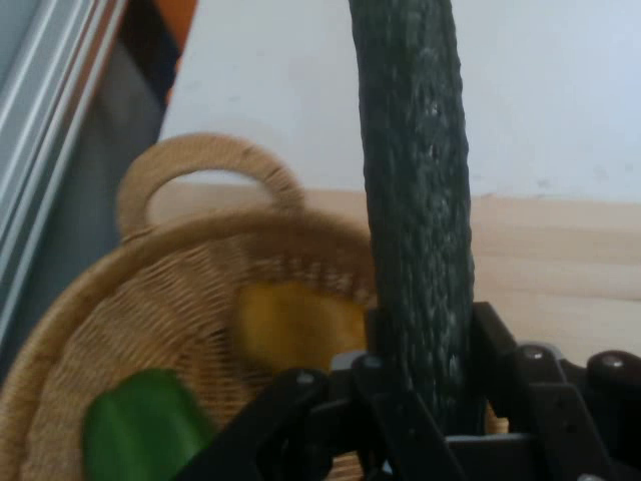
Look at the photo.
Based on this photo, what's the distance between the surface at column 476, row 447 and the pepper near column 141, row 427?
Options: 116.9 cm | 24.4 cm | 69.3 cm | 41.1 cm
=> 24.4 cm
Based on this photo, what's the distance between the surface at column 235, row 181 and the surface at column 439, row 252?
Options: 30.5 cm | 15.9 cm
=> 30.5 cm
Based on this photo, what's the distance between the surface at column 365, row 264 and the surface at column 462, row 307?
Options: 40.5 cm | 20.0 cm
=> 20.0 cm
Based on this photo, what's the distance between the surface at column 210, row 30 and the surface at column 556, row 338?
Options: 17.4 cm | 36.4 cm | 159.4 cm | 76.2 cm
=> 36.4 cm
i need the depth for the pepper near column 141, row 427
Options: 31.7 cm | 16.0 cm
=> 31.7 cm
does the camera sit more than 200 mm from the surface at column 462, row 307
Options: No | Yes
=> No
